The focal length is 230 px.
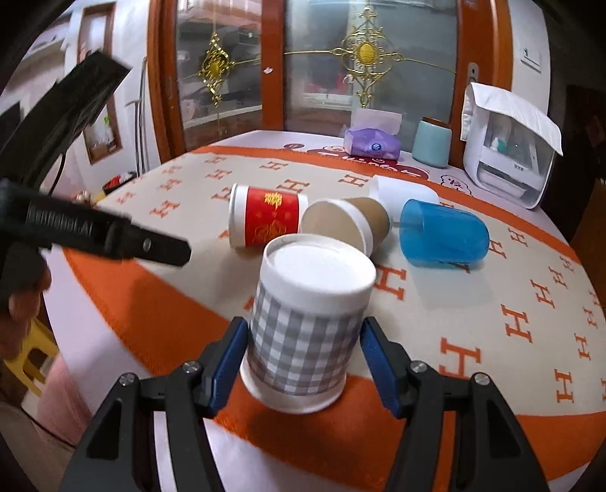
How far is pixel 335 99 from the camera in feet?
2.174

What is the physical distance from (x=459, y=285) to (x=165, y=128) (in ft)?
4.808

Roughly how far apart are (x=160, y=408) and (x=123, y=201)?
479 millimetres

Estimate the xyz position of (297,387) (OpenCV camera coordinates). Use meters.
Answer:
(-0.003, 0.068, 0.111)

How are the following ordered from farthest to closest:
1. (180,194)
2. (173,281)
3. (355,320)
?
(180,194) → (173,281) → (355,320)

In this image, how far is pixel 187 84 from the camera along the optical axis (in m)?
0.875

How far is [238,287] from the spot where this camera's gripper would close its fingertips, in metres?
0.103

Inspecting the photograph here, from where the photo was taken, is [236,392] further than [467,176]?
No

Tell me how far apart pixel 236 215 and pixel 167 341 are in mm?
130

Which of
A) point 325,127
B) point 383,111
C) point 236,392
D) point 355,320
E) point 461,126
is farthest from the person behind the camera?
point 325,127

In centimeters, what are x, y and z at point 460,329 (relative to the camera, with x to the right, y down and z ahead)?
(14.6, 6.4, 17.3)

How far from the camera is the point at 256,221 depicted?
0.703ft

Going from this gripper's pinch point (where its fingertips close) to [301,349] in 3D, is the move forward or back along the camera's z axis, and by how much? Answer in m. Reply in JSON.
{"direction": "back", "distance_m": 0.027}

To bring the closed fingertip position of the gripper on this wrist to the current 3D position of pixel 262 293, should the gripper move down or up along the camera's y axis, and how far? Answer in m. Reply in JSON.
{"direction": "up", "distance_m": 0.021}

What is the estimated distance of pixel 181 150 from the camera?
1.108 m

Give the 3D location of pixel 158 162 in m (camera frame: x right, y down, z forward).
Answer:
(-0.914, -0.620, 1.160)

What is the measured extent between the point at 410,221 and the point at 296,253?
0.569ft

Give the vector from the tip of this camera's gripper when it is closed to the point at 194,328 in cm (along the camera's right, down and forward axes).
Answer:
(-9.4, 2.1, 4.6)

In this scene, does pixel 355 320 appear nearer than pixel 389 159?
Yes

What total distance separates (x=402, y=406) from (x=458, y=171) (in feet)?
2.375

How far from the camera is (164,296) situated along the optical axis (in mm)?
198

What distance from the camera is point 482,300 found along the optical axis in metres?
0.196

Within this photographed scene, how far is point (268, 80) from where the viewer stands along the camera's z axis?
666 millimetres

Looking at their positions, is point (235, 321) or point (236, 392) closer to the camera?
point (235, 321)

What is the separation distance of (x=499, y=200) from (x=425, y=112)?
14.69 inches

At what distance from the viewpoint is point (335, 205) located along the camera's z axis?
0.615ft

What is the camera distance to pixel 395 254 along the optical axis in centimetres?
25.1
